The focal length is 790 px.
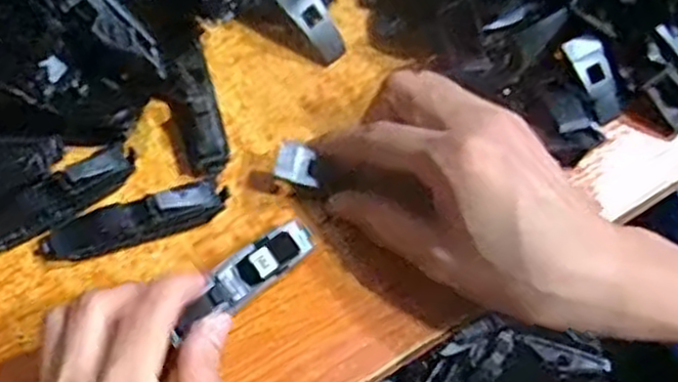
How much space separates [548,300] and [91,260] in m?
0.18

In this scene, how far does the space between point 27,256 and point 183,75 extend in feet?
0.34

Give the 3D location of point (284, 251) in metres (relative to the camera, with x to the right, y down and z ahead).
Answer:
(-0.024, 0.026, 0.333)

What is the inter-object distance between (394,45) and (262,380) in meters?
0.17

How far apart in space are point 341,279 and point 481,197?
75 millimetres

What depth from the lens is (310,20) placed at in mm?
371

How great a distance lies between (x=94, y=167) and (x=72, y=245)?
0.116 ft

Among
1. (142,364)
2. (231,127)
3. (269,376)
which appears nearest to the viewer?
(142,364)

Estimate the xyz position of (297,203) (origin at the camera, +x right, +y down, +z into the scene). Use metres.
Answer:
(-0.020, 0.006, 0.347)

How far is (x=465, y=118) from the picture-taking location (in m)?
0.32

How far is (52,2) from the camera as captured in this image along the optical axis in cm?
30.0

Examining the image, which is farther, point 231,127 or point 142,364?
point 231,127

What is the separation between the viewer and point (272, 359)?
0.33 metres

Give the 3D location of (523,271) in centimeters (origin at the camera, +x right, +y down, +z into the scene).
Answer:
(6.5, 3.0, 30.0)

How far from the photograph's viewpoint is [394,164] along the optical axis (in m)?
0.32

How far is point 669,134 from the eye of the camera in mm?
386

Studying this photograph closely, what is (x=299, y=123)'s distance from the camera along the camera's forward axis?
366mm

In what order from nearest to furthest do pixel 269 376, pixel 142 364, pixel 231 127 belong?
1. pixel 142 364
2. pixel 269 376
3. pixel 231 127

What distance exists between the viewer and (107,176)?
0.33 m

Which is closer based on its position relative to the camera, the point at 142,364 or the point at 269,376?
the point at 142,364

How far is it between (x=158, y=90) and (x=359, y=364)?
0.14 meters

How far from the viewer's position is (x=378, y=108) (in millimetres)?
339
